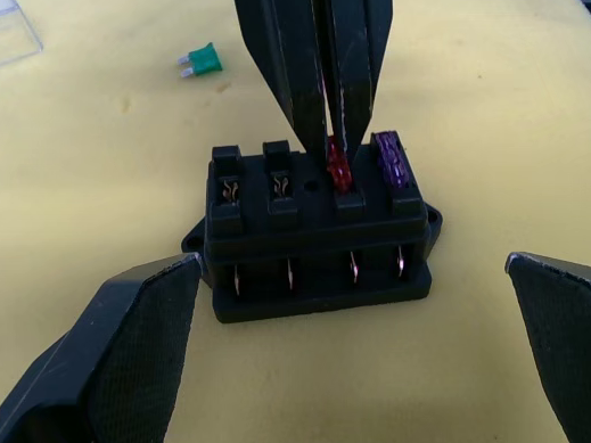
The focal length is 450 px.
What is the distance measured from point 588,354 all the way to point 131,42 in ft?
0.73

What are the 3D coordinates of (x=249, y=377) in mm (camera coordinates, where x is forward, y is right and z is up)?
(118, -12, -41)

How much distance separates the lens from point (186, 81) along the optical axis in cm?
19.8

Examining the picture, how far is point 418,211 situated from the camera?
115mm

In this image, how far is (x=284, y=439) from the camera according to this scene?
0.353 feet

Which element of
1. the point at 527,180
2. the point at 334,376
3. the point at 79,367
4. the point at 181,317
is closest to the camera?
the point at 79,367

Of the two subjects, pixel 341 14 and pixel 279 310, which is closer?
pixel 341 14

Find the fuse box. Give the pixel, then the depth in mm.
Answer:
(320, 234), 116 mm

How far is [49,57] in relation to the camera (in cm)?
21.5

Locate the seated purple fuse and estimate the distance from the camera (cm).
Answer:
(392,164), 12.0 cm

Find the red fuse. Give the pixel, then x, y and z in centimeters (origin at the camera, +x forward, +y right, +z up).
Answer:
(339, 171), at (12.0, 1.2, 1.3)

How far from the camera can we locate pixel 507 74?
187mm

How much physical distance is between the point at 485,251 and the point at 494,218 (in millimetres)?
14

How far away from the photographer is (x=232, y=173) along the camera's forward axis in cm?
13.1

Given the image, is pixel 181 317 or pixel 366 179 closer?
pixel 181 317

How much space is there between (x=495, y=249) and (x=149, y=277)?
0.10m

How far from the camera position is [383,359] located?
11.9cm

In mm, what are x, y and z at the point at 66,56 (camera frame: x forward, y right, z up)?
(215, -108, 78)

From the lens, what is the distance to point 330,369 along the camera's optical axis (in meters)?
0.12

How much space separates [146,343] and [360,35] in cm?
7.7
